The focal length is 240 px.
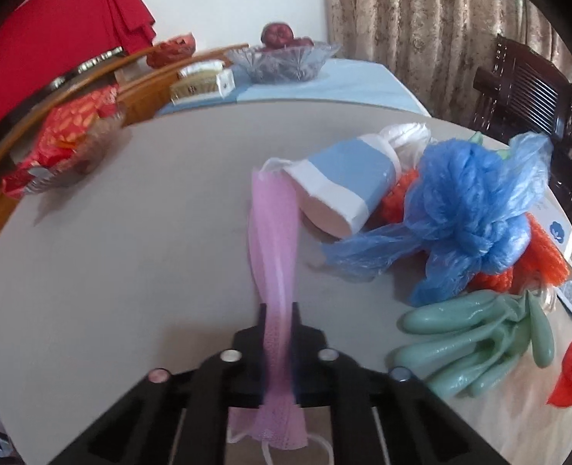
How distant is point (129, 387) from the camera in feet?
0.334

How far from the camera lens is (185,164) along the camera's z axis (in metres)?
0.253

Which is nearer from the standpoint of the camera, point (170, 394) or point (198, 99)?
point (170, 394)

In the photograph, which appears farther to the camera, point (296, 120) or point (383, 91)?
point (383, 91)

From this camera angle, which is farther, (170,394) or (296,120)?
(296,120)

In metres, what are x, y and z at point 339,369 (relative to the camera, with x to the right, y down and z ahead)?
(0.018, 0.045, 0.067)

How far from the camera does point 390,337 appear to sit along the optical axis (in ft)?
0.385

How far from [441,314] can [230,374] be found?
4.56 inches

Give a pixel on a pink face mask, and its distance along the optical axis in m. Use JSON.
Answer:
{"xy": [276, 233], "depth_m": 0.149}

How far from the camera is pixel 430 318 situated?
10.9cm

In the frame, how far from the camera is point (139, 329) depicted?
12.9 centimetres

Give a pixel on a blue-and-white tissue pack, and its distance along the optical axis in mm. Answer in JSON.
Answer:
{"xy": [347, 180], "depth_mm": 155}

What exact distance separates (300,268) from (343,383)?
0.096m

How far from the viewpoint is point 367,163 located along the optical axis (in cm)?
15.8

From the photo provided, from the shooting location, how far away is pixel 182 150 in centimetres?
27.9

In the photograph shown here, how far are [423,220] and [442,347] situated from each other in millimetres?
70

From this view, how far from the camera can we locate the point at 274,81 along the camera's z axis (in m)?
0.438

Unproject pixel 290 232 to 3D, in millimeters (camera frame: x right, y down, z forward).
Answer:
(3, 0, 154)

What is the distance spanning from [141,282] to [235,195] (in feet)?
0.363
